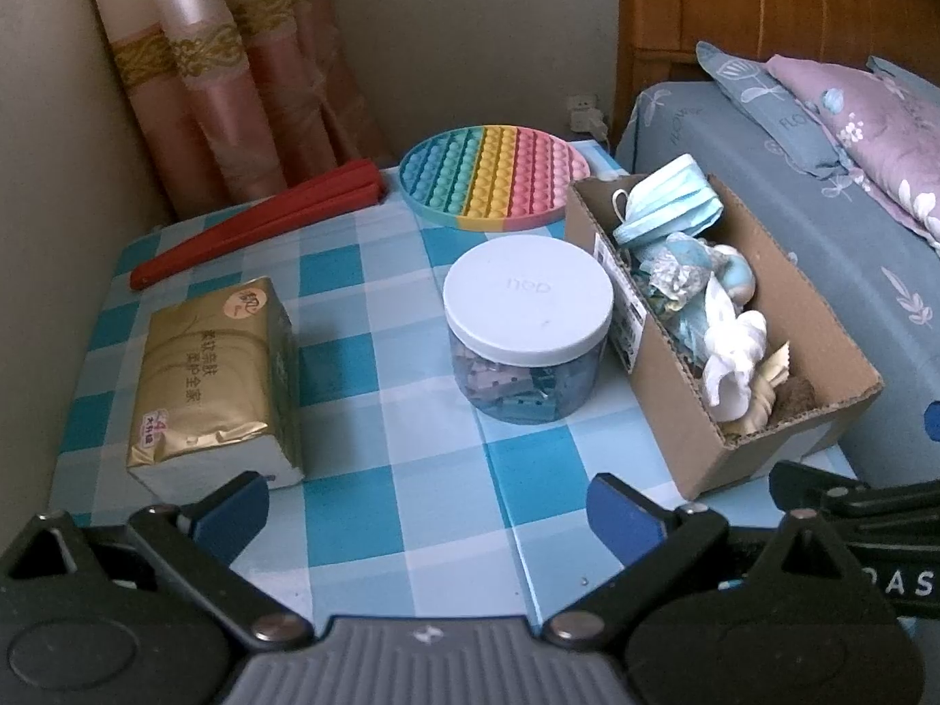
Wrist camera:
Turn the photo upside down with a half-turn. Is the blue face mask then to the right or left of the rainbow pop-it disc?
Left
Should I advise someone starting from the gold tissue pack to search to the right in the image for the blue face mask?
Yes
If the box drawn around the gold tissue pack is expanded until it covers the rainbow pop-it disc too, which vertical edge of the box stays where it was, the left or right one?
Left
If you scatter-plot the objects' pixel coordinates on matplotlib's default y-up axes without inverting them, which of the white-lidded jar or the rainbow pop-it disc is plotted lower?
The rainbow pop-it disc
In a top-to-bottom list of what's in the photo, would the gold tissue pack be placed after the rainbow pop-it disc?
Yes
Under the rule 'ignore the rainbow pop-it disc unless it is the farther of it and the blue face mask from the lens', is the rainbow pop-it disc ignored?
No
